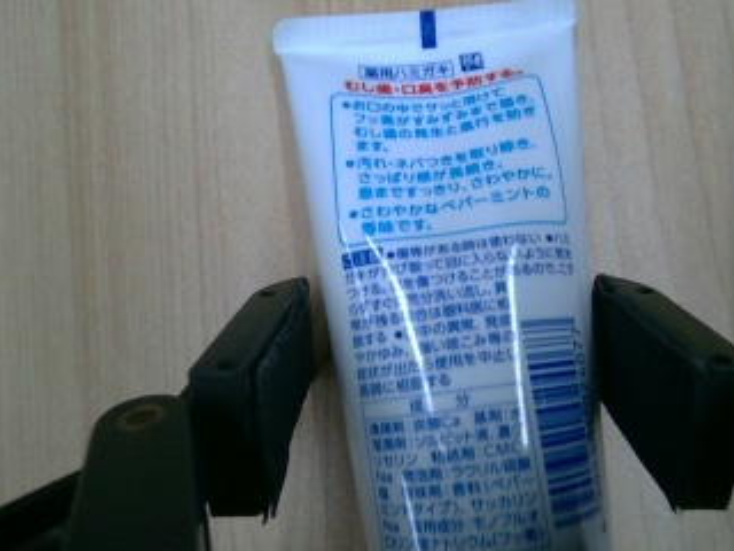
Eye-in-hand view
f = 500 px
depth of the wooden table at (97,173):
11 cm.
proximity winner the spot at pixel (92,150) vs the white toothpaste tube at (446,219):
The white toothpaste tube at (446,219).
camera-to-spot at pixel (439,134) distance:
9 cm.
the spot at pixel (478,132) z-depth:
9 cm.
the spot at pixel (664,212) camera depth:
10 cm.
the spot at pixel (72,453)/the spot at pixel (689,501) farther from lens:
The spot at pixel (72,453).
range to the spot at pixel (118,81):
11 cm.
